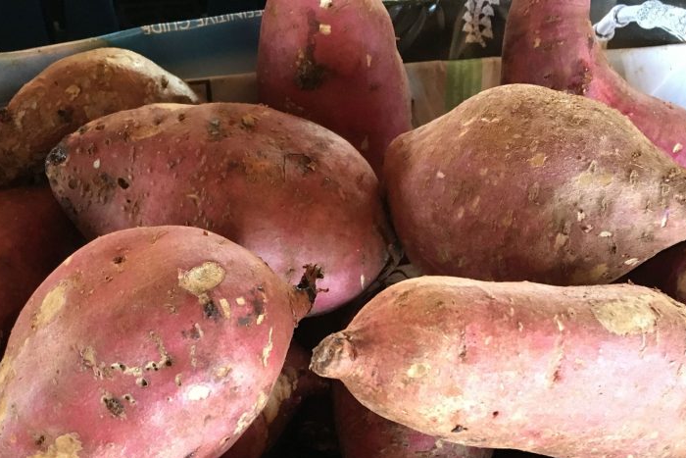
Question: Need the red-skinned sweet potato at <232, 187>'s length.
Answer: 15.6 centimeters.

Question: Measure how far the sweet potato at <542, 192> and the red-skinned sweet potato at <232, 187> are from each other.
Answer: 13.0 centimeters.

